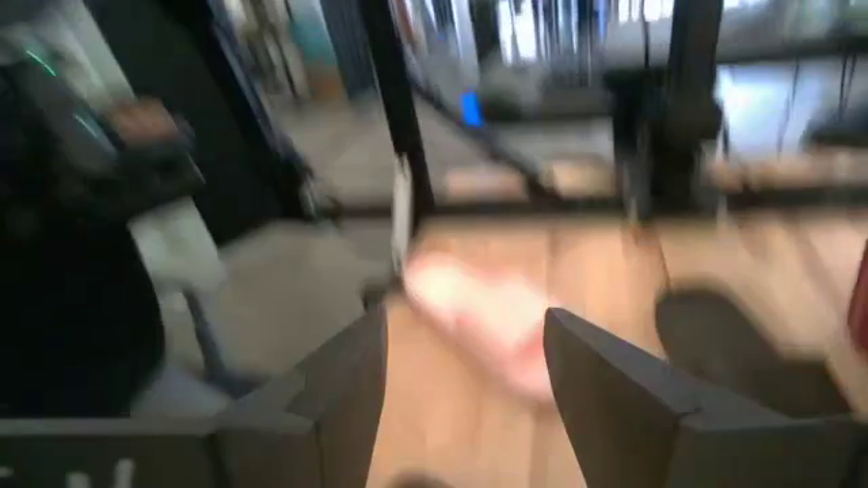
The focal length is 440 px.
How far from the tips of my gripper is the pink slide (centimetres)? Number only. 33.7
